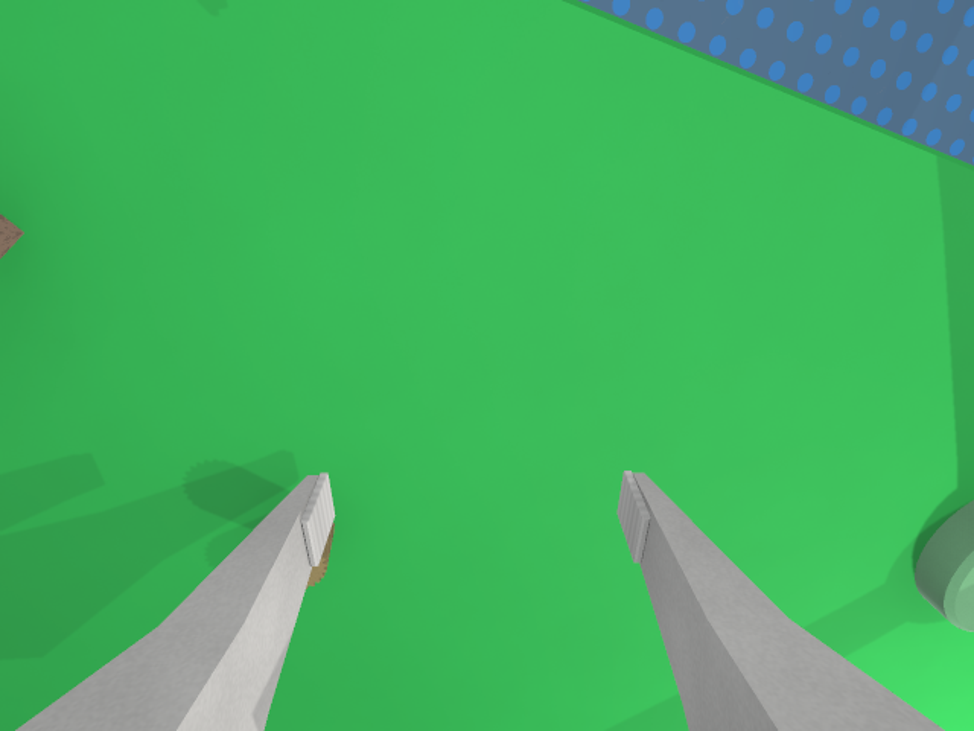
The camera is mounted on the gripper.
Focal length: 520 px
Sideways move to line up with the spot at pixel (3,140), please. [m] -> Approximately 0.13 metres left.
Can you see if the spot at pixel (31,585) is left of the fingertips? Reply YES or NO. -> YES.
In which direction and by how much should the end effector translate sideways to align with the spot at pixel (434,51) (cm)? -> Probably 1 centimetre left.
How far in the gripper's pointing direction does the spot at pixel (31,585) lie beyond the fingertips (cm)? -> 5 centimetres more.
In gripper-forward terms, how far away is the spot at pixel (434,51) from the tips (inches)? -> Something like 3 inches.
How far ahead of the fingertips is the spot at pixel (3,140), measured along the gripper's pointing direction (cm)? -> Around 6 centimetres to go.
